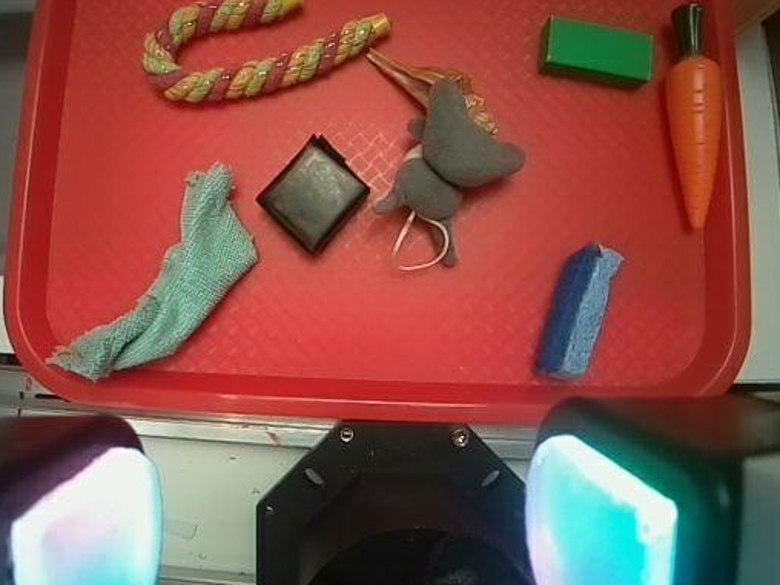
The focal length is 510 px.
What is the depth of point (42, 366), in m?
0.270
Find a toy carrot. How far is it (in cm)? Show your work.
Location: (694, 135)
Edges: (668, 117), (720, 117)
Apparent span = 720 − 668 = 52 px
True span ≈ 2.7 cm
Depth = focal length × true span ÷ apparent span = 510 × 2.7 ÷ 52 = 26.5 cm
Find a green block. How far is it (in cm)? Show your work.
Location: (599, 52)
Edges: (591, 82), (602, 25)
Apparent span = √((602 − 591)² + (82 − 25)²) = 58 px
True span ≈ 3.4 cm
Depth = focal length × true span ÷ apparent span = 510 × 3.4 ÷ 58 = 29.9 cm
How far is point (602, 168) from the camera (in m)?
0.285
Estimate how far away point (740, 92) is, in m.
0.285
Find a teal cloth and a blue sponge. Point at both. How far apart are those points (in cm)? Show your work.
Teal cloth: at (168, 278), depth ≈ 27.0 cm
Blue sponge: at (579, 310), depth ≈ 25.2 cm
Gap across the image ≈ 21.3 cm
Depth gap = 27.0 − 25.2 = 1.8 cm
Straight-line distance = √(gap across the image² + depth gap²) = √(21.3² + 1.8²) = 21.4 cm
